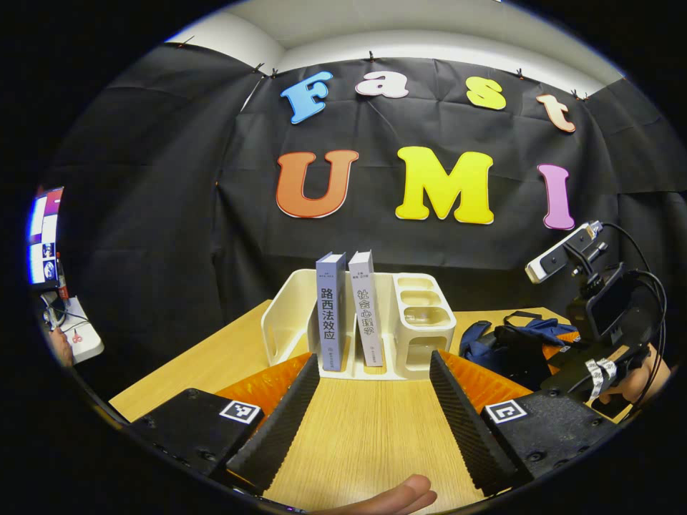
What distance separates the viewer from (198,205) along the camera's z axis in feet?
2.38

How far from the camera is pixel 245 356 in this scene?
1.345 ft

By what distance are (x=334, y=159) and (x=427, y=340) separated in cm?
70.9

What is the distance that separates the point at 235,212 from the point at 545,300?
1301 millimetres

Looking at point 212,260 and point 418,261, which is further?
point 212,260

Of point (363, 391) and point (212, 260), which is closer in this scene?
point (363, 391)

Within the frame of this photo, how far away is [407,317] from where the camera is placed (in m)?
0.40

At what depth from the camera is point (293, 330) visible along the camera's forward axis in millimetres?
510

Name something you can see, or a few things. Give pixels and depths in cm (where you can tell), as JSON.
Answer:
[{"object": "schoolbag", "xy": [507, 343]}, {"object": "white book", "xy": [365, 307], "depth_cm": 37.9}, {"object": "grey-blue book", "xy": [330, 311], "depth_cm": 36.3}]

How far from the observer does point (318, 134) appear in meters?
0.75

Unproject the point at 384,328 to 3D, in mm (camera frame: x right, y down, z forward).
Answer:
(102, 209, 552)

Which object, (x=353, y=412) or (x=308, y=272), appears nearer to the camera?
(x=353, y=412)

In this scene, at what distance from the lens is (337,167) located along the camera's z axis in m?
0.74

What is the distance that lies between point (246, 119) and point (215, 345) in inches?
39.21

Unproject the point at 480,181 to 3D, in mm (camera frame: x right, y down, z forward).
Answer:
(460, -306, 637)

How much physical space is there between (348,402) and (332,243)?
1.857 ft

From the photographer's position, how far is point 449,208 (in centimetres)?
67.9

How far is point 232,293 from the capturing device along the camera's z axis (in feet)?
2.80
